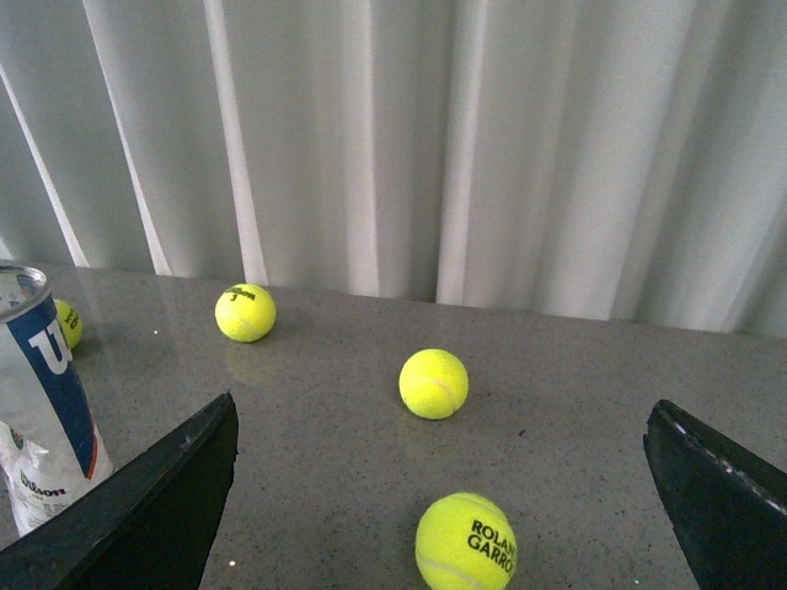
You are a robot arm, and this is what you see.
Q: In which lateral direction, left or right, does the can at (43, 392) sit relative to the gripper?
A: left
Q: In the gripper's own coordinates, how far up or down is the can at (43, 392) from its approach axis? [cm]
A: 10.2 cm down
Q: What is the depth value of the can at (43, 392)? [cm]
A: about 25.9 cm
